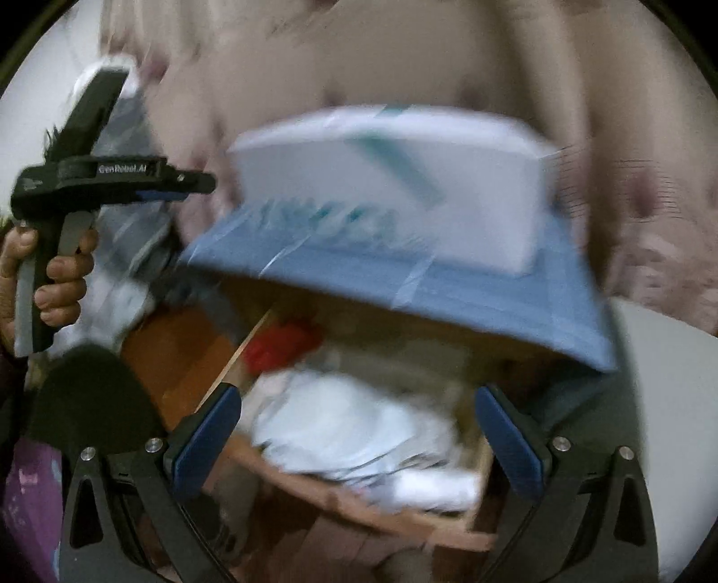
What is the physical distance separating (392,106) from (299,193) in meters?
0.380

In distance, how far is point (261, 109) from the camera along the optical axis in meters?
0.498

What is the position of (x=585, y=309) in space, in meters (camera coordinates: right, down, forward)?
(0.193, 0.004, 0.176)

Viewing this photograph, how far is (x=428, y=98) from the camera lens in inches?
15.83

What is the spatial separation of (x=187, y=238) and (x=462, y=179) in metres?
0.840

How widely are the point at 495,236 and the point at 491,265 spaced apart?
2.8 centimetres

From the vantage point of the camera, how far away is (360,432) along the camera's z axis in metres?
0.267

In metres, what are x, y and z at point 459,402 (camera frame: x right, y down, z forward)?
(0.148, 0.142, 0.368)

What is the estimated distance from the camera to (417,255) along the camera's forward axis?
9.39 inches

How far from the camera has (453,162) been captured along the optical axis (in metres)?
0.169

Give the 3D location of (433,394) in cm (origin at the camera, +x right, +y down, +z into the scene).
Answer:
(11.2, 13.2, 38.3)

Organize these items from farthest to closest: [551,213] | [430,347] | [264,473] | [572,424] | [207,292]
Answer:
[430,347] → [207,292] → [551,213] → [264,473] → [572,424]

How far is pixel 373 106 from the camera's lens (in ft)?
1.525

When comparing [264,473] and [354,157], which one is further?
[264,473]

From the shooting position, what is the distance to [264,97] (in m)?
0.481

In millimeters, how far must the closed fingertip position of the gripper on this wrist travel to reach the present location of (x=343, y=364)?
313

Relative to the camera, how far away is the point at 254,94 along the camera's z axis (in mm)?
470

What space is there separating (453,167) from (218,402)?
19.8cm

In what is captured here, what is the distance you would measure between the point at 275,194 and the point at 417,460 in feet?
1.008

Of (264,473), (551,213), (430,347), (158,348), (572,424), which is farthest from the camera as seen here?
(158,348)

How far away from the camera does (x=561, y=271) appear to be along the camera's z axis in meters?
0.213

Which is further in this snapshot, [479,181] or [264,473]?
[264,473]

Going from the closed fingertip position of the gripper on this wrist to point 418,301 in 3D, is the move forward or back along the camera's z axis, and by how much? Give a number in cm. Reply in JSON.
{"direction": "forward", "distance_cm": 6.5}

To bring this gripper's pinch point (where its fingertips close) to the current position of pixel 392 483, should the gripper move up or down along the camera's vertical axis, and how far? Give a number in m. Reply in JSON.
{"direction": "down", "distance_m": 0.141}

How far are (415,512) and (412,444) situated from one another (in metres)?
0.081

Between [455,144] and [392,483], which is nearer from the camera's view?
[455,144]

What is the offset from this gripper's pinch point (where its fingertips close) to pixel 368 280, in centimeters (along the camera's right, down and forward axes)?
(0.7, -5.6, 8.7)
